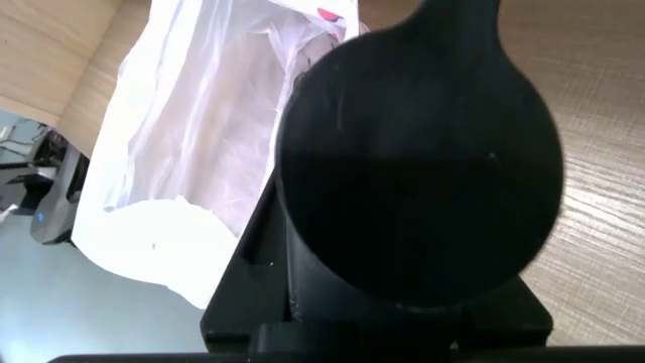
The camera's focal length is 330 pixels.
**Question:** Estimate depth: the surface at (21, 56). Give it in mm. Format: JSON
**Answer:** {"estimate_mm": 509}

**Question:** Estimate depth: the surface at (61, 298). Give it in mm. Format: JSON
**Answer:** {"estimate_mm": 1278}

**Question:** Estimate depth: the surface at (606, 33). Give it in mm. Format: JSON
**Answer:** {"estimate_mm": 249}

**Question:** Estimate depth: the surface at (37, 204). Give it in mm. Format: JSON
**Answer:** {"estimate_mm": 1441}

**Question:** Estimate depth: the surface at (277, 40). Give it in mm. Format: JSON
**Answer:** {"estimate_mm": 380}

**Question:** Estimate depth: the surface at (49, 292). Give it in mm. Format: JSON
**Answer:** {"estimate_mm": 1326}

